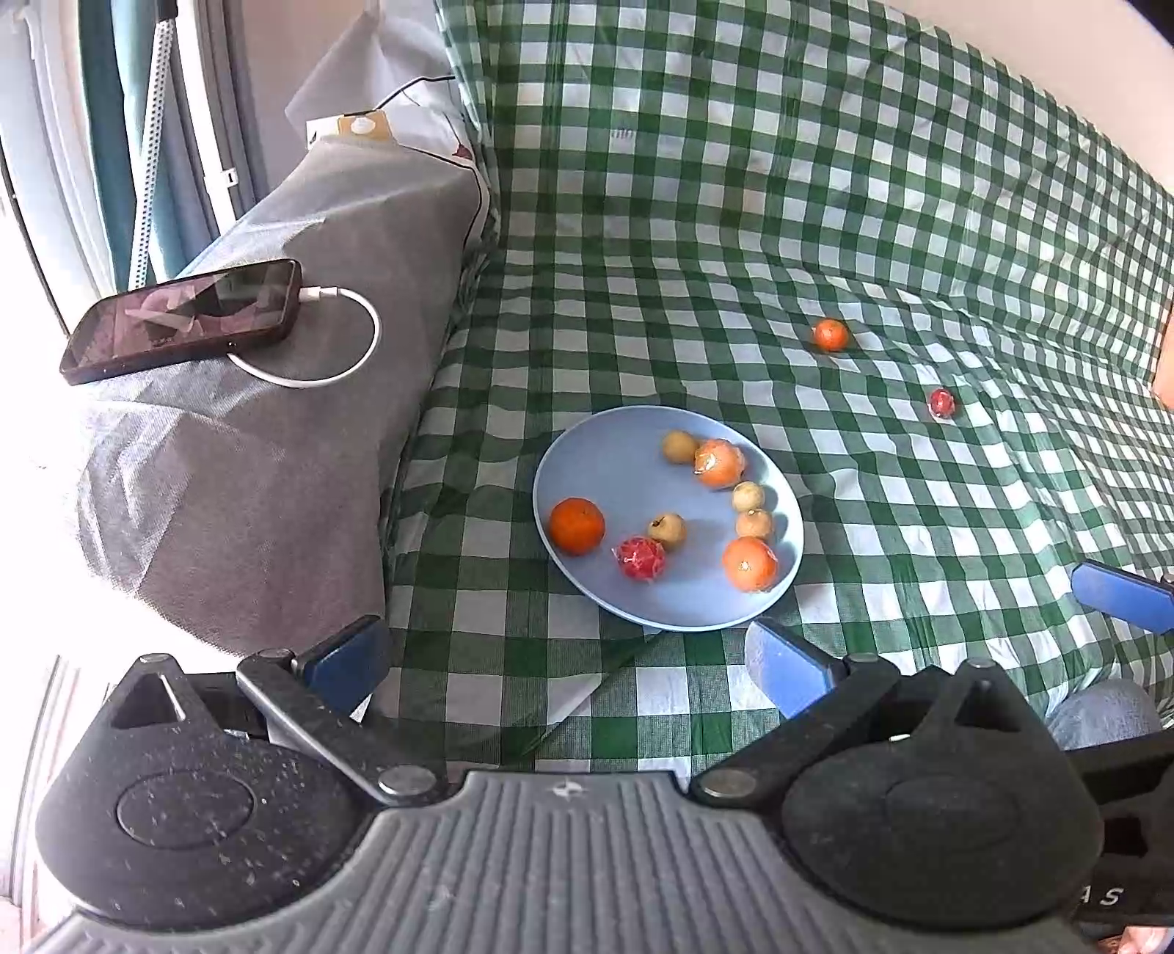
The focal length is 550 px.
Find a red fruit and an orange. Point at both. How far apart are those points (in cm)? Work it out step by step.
Red fruit: pixel (642, 558), depth ≈ 33.8 cm
Orange: pixel (577, 521), depth ≈ 34.7 cm
Offset across the image ≈ 4.7 cm
Depth offset = 34.7 − 33.8 = 0.9 cm
Total distance = √(offset across the image² + depth offset²) = √(4.7² + 0.9²) = 4.8 cm
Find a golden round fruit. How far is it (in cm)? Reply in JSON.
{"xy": [670, 531], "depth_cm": 35.7}
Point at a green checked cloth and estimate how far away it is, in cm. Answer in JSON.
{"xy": [706, 180], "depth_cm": 59.2}
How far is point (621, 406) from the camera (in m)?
0.424
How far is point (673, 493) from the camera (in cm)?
39.9
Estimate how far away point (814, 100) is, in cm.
50.6
